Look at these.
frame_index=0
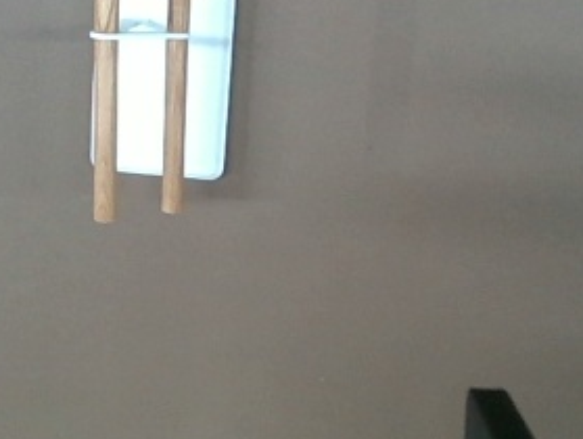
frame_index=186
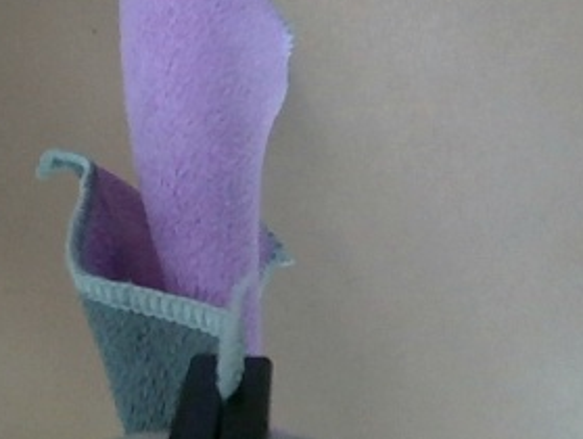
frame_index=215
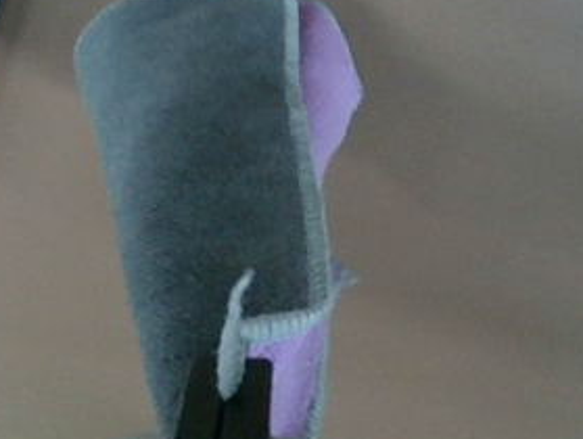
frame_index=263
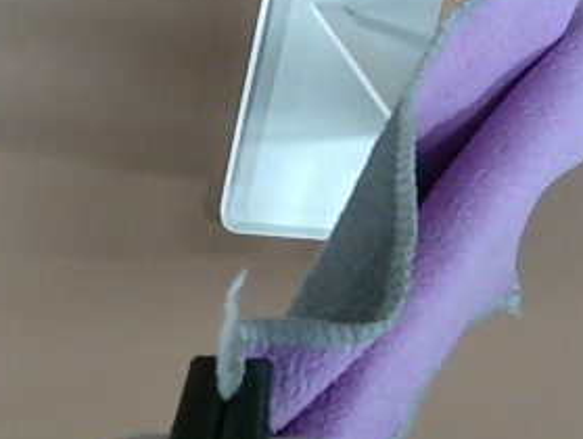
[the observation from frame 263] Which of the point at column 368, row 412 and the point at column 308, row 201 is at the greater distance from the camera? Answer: The point at column 308, row 201.
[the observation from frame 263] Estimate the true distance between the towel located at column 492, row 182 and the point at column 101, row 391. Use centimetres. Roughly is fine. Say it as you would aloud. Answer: Twenty-nine centimetres.
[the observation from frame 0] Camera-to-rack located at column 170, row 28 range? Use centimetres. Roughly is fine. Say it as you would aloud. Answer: Fifty-one centimetres.
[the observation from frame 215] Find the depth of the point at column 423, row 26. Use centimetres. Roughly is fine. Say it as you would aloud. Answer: Forty-two centimetres.
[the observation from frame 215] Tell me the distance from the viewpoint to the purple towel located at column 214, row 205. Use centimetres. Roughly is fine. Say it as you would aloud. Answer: Eighteen centimetres.
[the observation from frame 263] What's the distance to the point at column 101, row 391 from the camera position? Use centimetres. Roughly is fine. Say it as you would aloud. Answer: Forty-seven centimetres.
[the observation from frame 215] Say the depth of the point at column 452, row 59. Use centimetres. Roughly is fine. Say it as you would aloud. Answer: Forty-three centimetres.
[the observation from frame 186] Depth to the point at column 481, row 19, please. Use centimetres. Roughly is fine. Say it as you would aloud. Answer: Fifty-six centimetres.
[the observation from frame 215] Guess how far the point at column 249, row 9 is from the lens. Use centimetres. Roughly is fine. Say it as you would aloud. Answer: Twenty-three centimetres.
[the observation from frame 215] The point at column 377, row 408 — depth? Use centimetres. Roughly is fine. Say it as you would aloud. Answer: Fifty-seven centimetres.
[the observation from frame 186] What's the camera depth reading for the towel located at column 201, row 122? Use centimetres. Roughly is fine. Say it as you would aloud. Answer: Eighteen centimetres.
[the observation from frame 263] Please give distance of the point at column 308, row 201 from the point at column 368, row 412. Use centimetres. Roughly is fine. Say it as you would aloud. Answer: Twenty-one centimetres.
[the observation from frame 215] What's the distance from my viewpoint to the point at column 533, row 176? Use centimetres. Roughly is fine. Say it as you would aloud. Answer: Forty-eight centimetres.
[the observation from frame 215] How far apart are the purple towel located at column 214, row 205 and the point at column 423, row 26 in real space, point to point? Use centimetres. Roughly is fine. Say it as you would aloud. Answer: Twenty-seven centimetres.
